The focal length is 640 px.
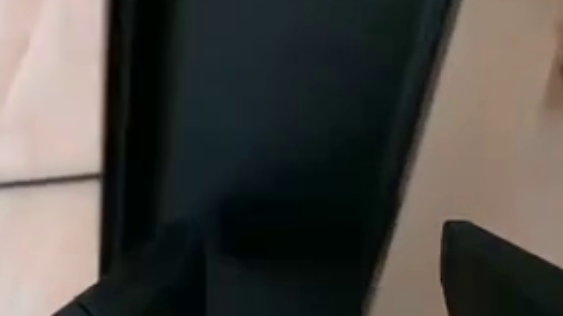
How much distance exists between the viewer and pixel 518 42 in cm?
17.7

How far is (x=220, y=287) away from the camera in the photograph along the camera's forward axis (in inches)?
4.57

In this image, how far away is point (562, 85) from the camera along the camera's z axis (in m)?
0.17

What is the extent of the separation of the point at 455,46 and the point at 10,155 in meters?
0.16

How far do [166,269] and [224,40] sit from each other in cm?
3.9

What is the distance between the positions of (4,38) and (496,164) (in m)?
0.18

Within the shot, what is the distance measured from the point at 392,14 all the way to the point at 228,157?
3.6 cm

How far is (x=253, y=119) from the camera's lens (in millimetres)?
105

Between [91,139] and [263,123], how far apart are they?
0.425 ft

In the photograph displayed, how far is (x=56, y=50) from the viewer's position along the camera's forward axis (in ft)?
0.76

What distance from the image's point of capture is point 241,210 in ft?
0.36

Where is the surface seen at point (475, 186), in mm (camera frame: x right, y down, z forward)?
(52, 8, 172)

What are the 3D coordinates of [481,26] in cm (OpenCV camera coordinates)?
(5.7, -3.7, 18.1)

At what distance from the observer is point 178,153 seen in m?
0.11

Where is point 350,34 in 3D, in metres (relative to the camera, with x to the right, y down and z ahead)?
(0.010, -0.018, 0.095)

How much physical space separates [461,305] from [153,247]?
4.6 cm

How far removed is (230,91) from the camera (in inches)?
4.13

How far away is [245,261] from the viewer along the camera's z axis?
0.11 meters
